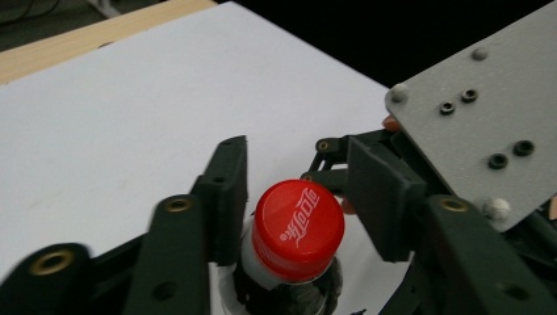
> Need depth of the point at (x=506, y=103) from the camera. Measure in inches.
3.7
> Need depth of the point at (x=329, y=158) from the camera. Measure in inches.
6.8
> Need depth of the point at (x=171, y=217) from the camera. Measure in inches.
2.6
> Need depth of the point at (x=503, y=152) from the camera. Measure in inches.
3.7
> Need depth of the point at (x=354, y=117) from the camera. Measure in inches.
16.7
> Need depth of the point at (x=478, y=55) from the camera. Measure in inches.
3.9
